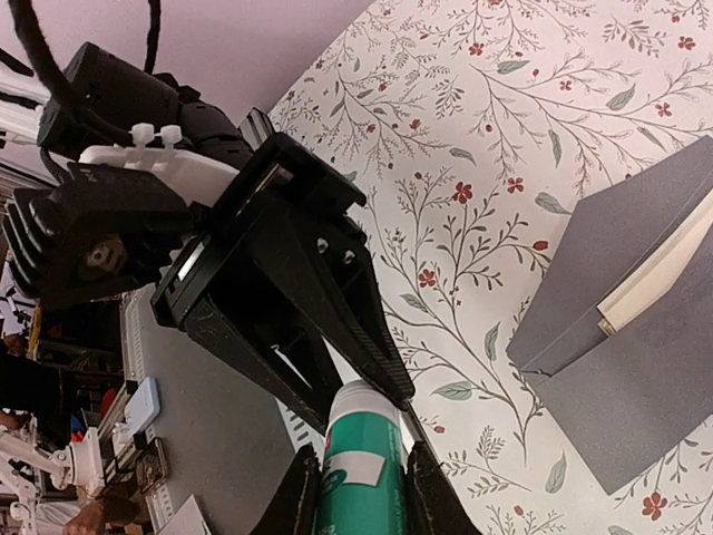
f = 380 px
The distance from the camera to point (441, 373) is 0.278 meters.
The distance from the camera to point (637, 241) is 0.205 meters.
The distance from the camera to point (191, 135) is 0.182 meters.
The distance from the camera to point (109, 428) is 0.671 meters.
